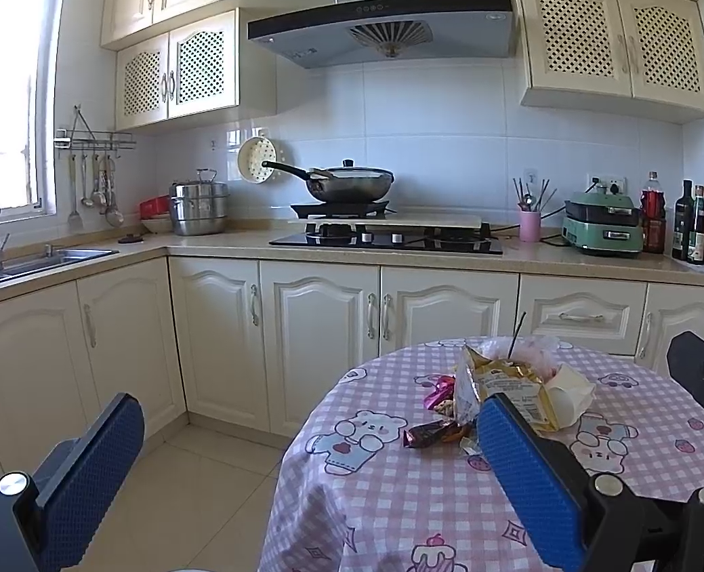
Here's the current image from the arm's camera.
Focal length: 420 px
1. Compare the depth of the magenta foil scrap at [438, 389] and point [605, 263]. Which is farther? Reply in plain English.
Ranking the magenta foil scrap at [438, 389] and point [605, 263] by depth, the farther comes out as point [605, 263].
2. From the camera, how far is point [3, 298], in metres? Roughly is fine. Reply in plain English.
Along the camera's viewing axis, point [3, 298] is 0.82 metres out.
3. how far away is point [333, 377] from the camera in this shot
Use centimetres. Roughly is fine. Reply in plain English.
In camera coordinates, point [333, 377] has a depth of 138 centimetres.
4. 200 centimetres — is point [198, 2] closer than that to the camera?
Yep
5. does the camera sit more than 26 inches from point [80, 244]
Yep
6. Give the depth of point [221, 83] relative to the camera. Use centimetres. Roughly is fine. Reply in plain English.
Point [221, 83] is at a depth of 153 centimetres.
